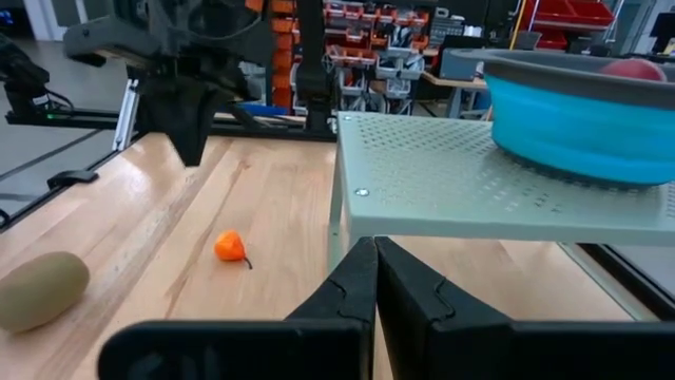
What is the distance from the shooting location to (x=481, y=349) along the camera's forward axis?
0.133ft

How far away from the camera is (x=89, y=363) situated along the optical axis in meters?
0.26

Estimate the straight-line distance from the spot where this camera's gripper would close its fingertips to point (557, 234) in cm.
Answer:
15.5

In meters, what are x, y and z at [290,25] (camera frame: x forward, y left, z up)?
(2.427, 0.344, 1.191)

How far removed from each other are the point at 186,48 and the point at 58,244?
28.0cm

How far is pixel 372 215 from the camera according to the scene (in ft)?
0.64

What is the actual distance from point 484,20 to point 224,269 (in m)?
4.15

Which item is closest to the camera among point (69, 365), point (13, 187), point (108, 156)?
point (69, 365)

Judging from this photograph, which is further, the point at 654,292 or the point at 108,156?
the point at 108,156

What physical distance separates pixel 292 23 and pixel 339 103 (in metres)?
1.96

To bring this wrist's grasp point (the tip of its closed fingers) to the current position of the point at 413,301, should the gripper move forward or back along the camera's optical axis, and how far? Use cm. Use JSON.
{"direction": "back", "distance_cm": 4.4}

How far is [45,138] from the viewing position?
9.280 ft

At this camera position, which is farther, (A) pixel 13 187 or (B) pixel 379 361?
(A) pixel 13 187

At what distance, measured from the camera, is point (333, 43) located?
2269mm

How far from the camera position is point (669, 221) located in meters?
0.22

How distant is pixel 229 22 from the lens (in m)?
0.29

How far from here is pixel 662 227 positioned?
0.688 feet

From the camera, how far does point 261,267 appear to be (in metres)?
0.38

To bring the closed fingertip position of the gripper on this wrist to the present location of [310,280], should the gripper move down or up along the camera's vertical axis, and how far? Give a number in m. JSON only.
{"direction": "down", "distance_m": 0.076}

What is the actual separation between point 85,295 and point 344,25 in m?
2.24

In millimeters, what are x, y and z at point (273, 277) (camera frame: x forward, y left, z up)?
(363, 69, -91)

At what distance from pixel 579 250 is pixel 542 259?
0.07 m

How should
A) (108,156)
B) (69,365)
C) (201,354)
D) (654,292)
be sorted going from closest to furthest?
1. (201,354)
2. (69,365)
3. (654,292)
4. (108,156)

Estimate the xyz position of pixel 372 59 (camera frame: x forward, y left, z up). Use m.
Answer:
(2.252, -0.227, 0.878)

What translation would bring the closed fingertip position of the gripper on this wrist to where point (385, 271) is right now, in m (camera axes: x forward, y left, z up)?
(-0.026, -0.001, -0.001)

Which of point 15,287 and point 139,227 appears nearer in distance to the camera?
point 15,287

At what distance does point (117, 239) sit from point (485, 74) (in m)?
0.43
